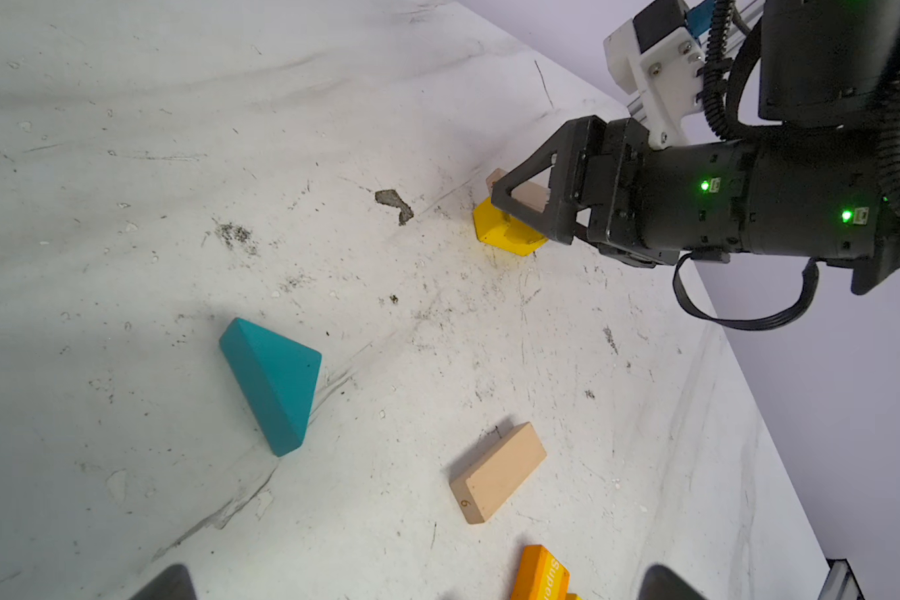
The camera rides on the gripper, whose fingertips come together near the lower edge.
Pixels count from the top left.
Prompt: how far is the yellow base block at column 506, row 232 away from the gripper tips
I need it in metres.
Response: 0.303 metres.

